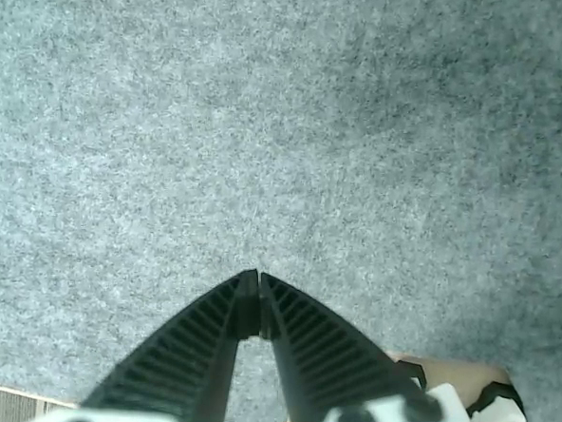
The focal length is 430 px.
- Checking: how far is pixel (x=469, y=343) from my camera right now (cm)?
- Its depth is about 23.5 cm.
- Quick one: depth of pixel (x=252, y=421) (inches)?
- 10.4 in or so.
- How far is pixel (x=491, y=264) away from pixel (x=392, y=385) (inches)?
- I'd say 6.5 in.
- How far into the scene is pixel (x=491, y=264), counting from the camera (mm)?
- I'd estimate 223 mm.
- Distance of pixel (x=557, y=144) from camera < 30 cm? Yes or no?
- Yes
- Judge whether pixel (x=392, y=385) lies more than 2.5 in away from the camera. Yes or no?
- Yes
